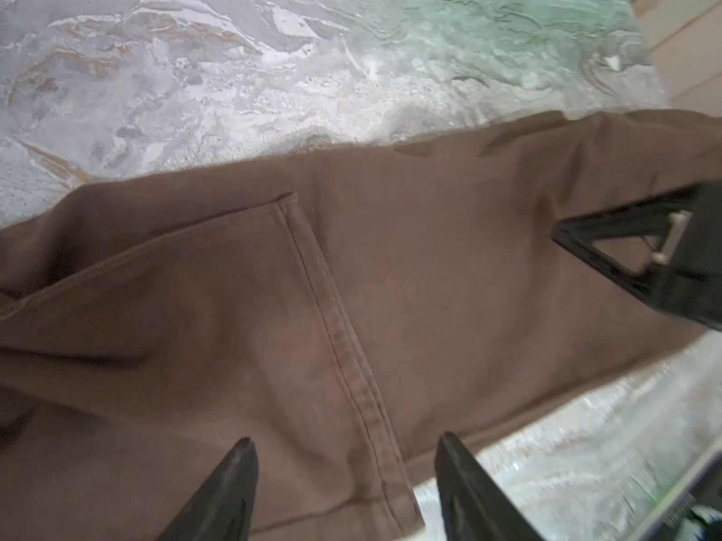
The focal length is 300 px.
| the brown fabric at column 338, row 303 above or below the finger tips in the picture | above |
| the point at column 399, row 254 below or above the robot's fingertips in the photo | above |
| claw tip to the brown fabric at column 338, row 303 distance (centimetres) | 12.7 |
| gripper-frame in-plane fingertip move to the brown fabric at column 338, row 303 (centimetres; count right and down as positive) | [-0.3, 2.4] |
